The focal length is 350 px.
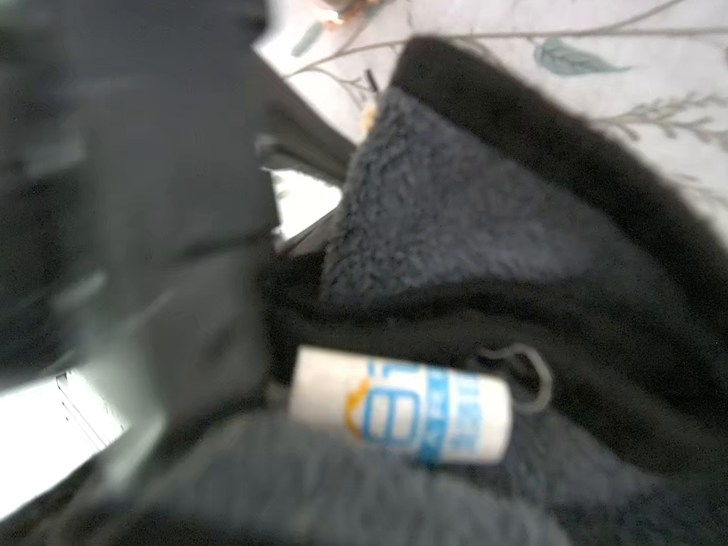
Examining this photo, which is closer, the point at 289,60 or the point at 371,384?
the point at 371,384

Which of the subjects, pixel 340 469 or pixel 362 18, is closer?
pixel 340 469

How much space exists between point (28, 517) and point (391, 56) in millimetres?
148

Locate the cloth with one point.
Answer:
[469, 220]

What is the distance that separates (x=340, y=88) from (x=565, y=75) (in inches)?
3.07

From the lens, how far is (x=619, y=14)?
0.092 meters

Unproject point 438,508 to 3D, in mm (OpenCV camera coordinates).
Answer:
(12, 37, 61)

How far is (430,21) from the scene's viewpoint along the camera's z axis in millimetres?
116

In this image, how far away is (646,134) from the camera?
9.5 cm

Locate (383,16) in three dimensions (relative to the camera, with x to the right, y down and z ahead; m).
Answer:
(0.007, -0.085, 0.124)

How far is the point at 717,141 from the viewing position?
0.089m

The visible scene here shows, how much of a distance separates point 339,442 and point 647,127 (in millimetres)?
104

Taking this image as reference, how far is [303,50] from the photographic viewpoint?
0.145m

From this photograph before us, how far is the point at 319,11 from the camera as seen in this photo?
5.39 inches

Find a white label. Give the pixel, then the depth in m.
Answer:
(404, 404), 0.061 m

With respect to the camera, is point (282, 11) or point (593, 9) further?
point (282, 11)

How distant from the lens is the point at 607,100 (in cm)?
9.8

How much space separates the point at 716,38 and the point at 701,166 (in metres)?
0.026

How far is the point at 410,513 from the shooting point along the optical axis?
0.060 m
